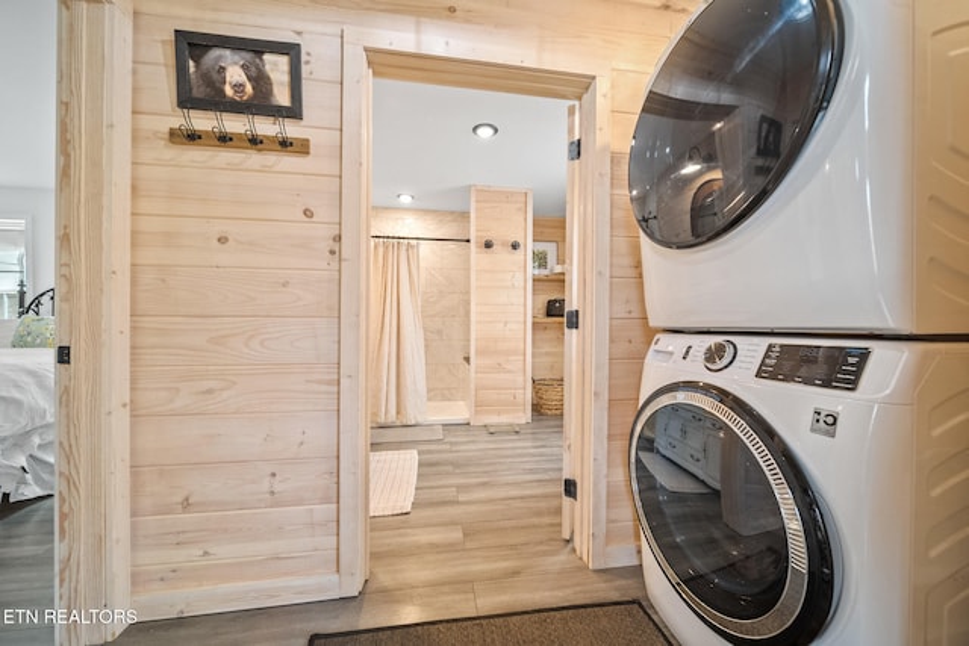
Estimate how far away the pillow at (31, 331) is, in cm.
238.9
